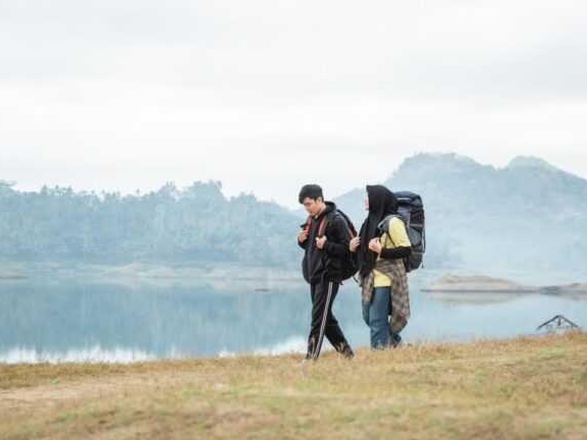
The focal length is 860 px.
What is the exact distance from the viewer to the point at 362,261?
9.66m

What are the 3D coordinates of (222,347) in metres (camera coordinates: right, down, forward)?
(-4.08, 7.37, 49.85)

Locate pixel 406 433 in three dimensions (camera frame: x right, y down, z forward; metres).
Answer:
(0.75, 1.43, 5.75)

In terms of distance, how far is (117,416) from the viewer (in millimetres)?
6679

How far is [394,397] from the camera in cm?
672

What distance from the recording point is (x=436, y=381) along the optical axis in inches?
307

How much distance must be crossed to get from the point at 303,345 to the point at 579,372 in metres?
36.4

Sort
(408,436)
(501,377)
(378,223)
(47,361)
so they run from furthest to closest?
(47,361)
(378,223)
(501,377)
(408,436)

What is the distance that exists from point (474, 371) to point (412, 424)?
2.59m

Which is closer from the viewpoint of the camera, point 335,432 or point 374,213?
point 335,432

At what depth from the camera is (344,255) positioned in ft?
31.6

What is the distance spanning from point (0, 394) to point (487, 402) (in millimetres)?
5655

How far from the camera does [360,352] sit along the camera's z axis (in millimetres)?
10173

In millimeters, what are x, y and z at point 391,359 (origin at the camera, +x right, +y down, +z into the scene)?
(1055, 1493, 9237)

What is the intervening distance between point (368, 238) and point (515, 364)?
2083mm

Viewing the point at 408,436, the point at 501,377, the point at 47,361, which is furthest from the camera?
the point at 47,361

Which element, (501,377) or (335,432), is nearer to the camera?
(335,432)

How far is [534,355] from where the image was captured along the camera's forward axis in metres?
9.24

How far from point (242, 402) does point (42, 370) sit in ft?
18.4

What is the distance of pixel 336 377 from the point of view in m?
8.02

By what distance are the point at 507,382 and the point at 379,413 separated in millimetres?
2065

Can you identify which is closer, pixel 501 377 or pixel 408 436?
pixel 408 436

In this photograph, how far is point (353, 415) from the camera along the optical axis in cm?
616
